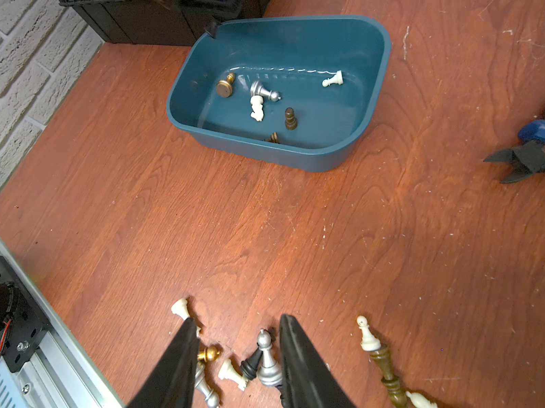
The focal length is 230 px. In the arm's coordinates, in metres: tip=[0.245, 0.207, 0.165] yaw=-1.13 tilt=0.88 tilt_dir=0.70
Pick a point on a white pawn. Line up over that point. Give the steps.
White pawn: at (371, 344)
Spot straight below the gripper: (289, 312)
Gap right in the picture ≈ 0.069 m
Gap up in the picture ≈ -0.022 m
Picture right, in the arm's axes = (cos(yaw), sin(yaw)) = (cos(-1.13), sin(-1.13)) = (0.427, -0.904)
Picture up, in the arm's axes = (-sin(yaw), cos(yaw)) = (0.904, 0.427)
Move = gap right × picture right + gap up × picture up = 0.069 × (0.427, -0.904) + (-0.022) × (0.904, 0.427) = (0.010, -0.072) m
Goal = tip + move = (0.245, 0.207) + (0.010, -0.072) = (0.255, 0.135) m
Length of the move = √(0.010² + (-0.072)²) = 0.073 m
Lined up before moving (within 0.02 m)? 0.073 ≥ 0.02, so no
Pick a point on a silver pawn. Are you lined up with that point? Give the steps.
Silver pawn: at (269, 373)
Spot straight below the gripper: (289, 312)
Gap right in the picture ≈ -0.018 m
Gap up in the picture ≈ -0.046 m
Picture right, in the arm's axes = (cos(yaw), sin(yaw)) = (cos(-1.13), sin(-1.13)) = (0.427, -0.904)
Picture up, in the arm's axes = (-sin(yaw), cos(yaw)) = (0.904, 0.427)
Move = gap right × picture right + gap up × picture up = -0.018 × (0.427, -0.904) + (-0.046) × (0.904, 0.427) = (-0.049, -0.003) m
Goal = tip + move = (0.245, 0.207) + (-0.049, -0.003) = (0.196, 0.204) m
Length of the move = √((-0.049)² + (-0.003)²) = 0.049 m
Lined up (within 0.02 m)? 0.049 ≥ 0.02, so no
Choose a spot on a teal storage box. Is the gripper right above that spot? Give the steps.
Teal storage box: at (290, 53)
Spot straight below the gripper: (289, 312)
Gap right in the picture ≈ 0.024 m
Gap up in the picture ≈ 0.305 m
Picture right, in the arm's axes = (cos(yaw), sin(yaw)) = (cos(-1.13), sin(-1.13)) = (0.427, -0.904)
Picture up, in the arm's axes = (-sin(yaw), cos(yaw)) = (0.904, 0.427)
Move = gap right × picture right + gap up × picture up = 0.024 × (0.427, -0.904) + 0.305 × (0.904, 0.427) = (0.286, 0.109) m
Goal = tip + move = (0.245, 0.207) + (0.286, 0.109) = (0.531, 0.316) m
Length of the move = √(0.286² + 0.109²) = 0.306 m
Lined up (within 0.02 m)? 0.306 ≥ 0.02, so no
